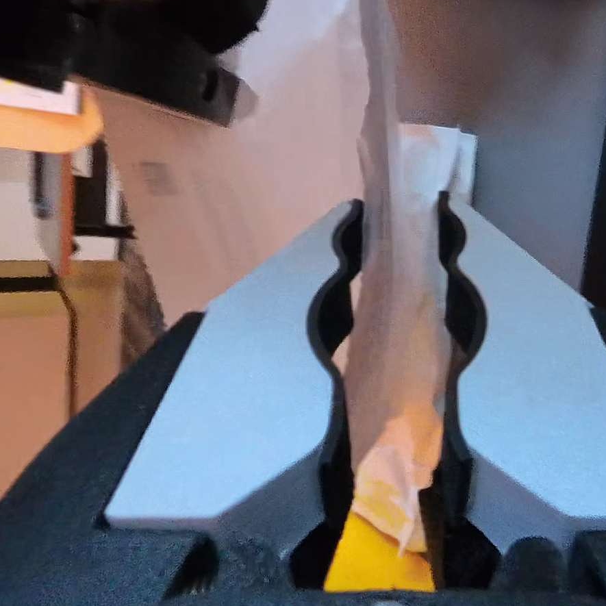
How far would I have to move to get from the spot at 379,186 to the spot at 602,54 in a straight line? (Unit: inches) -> 6.0 inches.
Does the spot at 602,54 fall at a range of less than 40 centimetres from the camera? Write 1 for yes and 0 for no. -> 1
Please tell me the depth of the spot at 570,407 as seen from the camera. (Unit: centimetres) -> 7.3 centimetres.
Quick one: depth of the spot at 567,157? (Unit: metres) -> 0.234 metres.
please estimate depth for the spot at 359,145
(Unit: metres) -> 0.157 metres.
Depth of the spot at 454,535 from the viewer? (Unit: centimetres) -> 27.9 centimetres.
